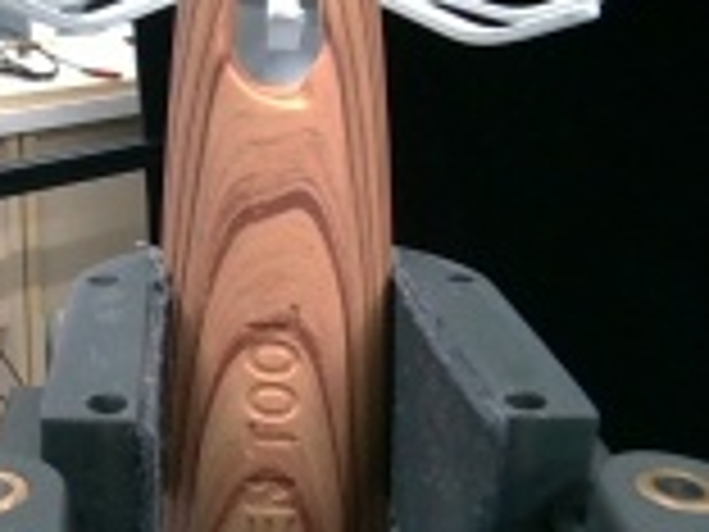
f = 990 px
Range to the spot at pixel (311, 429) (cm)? Approximately 9.7 centimetres.
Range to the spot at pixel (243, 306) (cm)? Approximately 9.6 centimetres.
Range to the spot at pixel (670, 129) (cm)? Approximately 116.2 centimetres.
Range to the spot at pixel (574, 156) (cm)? Approximately 123.5 centimetres.
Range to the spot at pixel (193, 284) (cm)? Approximately 9.8 centimetres.
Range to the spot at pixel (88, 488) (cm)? Approximately 7.4 centimetres.
